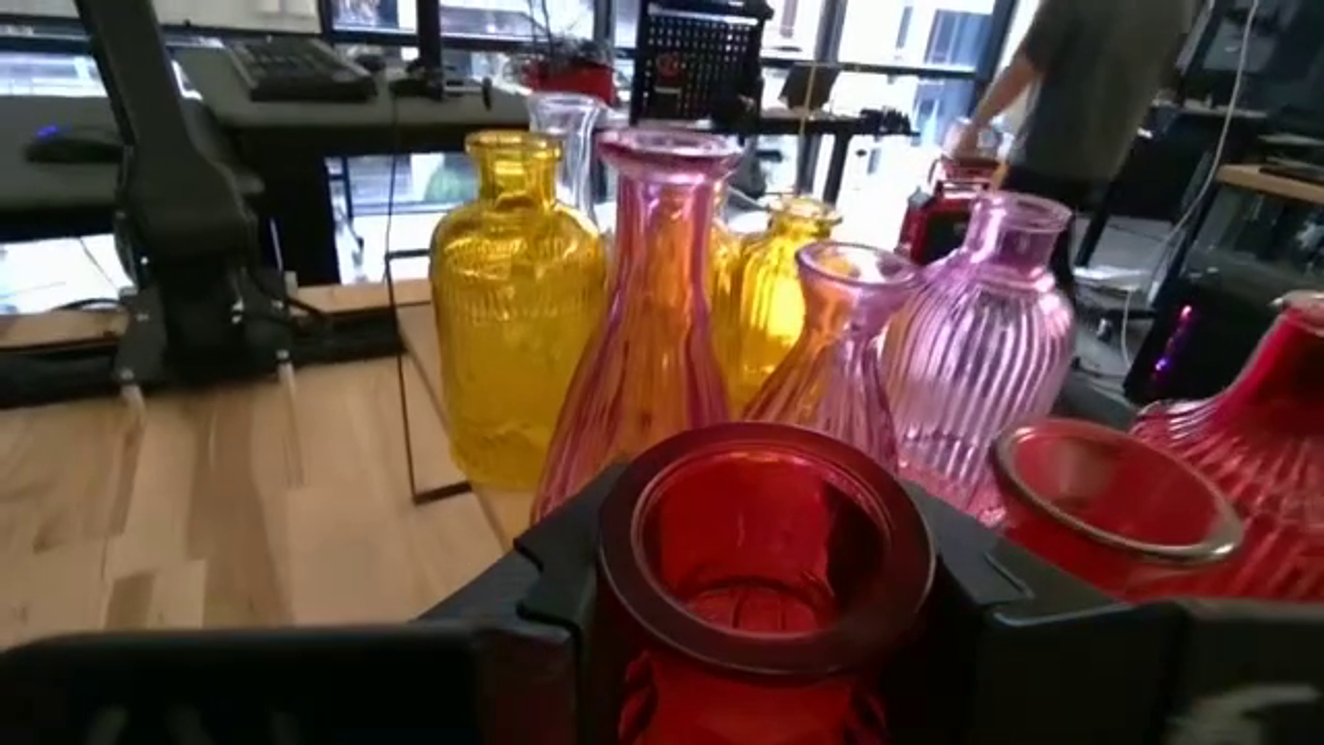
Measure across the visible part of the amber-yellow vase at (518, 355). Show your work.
Physical size ~ 13.3 cm
Edge pixels: (518, 131), (518, 487)
Apparent size = 487 - 131 = 356 px
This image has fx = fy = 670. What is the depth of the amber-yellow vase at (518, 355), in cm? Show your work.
Distance = focal length * physical size / apparent size = 670 * 13.3 / 356 = 25.0 cm
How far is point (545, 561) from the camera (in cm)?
7.0
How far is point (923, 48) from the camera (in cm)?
418.0
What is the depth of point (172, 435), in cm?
49.8
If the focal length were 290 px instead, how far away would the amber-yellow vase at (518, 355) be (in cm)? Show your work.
Distance = focal length * physical size / apparent size = 290 * 13.3 / 356 = 10.8 cm
